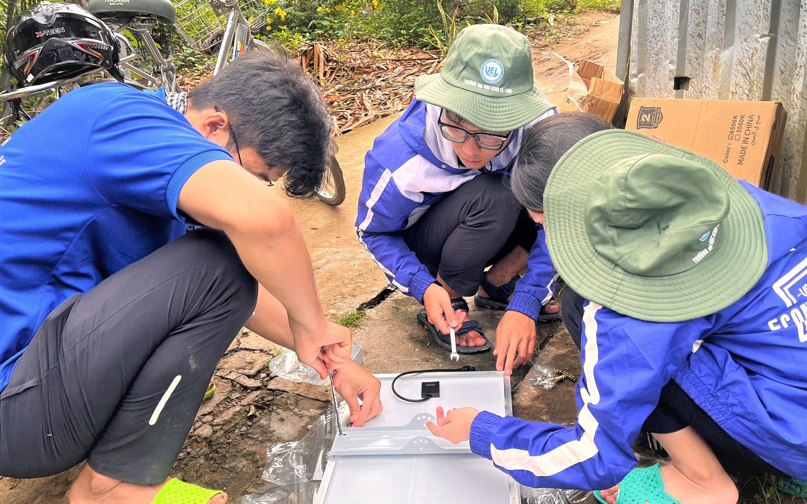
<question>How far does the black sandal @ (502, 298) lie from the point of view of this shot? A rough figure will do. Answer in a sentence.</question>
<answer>From the lens, the black sandal @ (502, 298) is about 2.6 metres away.</answer>
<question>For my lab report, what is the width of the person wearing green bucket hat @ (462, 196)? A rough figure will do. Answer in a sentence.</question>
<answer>For the person wearing green bucket hat @ (462, 196), the width is 0.4 metres.</answer>
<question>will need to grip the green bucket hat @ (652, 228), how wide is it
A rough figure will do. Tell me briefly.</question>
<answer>Measured across, the green bucket hat @ (652, 228) comes to 0.4 metres.</answer>
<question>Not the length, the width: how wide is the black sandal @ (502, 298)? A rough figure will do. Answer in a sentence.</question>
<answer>Side to side, the width of the black sandal @ (502, 298) is about 0.1 metres.</answer>
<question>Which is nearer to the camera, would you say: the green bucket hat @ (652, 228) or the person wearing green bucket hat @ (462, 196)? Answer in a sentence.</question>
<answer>Checking the green bucket hat @ (652, 228) against the person wearing green bucket hat @ (462, 196), the one with less depth is the green bucket hat.</answer>
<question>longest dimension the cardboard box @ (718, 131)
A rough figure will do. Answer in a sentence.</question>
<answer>The estimate for the length of the cardboard box @ (718, 131) is 0.4 metres.</answer>
